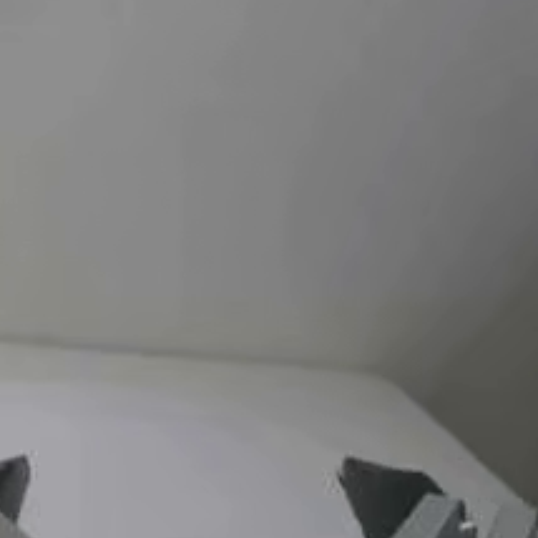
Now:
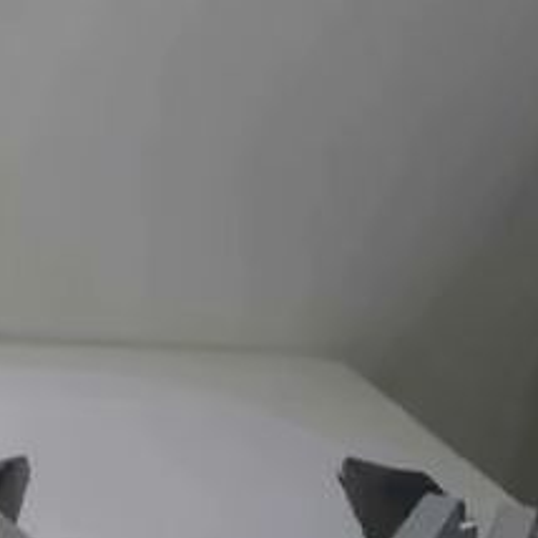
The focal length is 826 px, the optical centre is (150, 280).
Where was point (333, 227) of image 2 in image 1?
[387, 243]
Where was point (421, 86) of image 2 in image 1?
[486, 102]
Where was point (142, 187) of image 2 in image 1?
[194, 196]
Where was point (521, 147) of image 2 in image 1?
out of view
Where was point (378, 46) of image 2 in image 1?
[443, 59]
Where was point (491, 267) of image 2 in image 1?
out of view
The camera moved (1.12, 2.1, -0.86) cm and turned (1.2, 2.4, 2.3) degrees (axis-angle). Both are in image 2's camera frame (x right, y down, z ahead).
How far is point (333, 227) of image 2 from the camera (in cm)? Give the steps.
Same point in image 1: (387, 243)
Lens distortion: small
Without the rotation = (387, 243) rotated by (-1.2, -2.4, -2.3) degrees = (349, 252)
Parallax in y = 252 - 227 = 25 px
Pixels from centre = 252 - 280 = -28 px
Depth = (focal length · move down - pixels from centre · move ahead) / parallax = (826 · 2.1 - (-28) · (-0.86)) / 25 = (1734.6 - 24.08) / 25 = 1710.52 / 25 = 68.4 cm
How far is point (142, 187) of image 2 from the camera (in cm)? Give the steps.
Same point in image 1: (194, 196)
Lens distortion: small
Without the rotation = (194, 196) rotated by (-1.2, -2.4, -2.3) degrees = (156, 213)
Parallax in y = 213 - 187 = 26 px
Pixels from centre = 213 - 280 = -67 px
Depth = (focal length · move down - pixels from centre · move ahead) / parallax = (826 · 2.1 - (-67) · (-0.86)) / 26 = (1734.6 - 57.62) / 26 = 1676.98 / 26 = 64.5 cm
